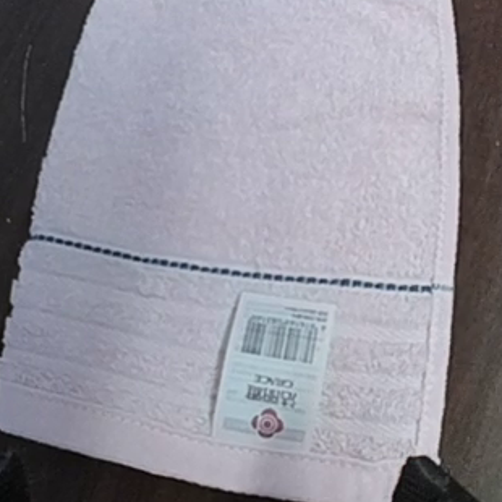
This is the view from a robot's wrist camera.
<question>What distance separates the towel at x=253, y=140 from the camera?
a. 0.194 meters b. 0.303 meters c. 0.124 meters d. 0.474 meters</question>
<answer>a</answer>
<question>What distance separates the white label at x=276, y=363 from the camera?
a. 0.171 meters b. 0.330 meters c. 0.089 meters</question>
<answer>a</answer>
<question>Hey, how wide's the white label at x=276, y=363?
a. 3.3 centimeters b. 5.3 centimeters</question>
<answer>a</answer>
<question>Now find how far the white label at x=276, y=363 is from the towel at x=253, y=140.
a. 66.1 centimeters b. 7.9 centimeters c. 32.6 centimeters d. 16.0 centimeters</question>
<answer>b</answer>
